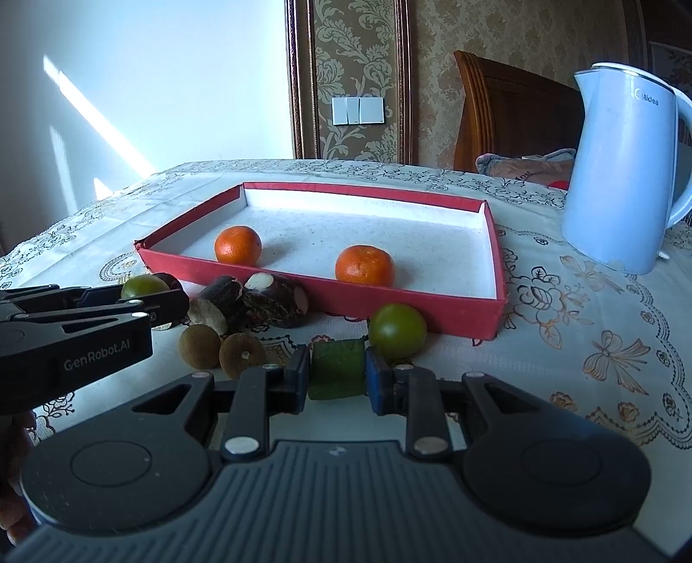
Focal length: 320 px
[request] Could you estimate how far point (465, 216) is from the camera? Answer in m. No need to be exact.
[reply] 0.34 meters
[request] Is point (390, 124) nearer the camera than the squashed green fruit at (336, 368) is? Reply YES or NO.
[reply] NO
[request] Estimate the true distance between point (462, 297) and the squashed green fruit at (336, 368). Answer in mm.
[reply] 97 millimeters
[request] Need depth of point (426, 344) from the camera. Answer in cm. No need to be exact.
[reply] 20 centimeters
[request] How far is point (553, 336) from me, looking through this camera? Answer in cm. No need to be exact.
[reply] 19 centimeters
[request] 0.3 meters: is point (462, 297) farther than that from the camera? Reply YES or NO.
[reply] NO
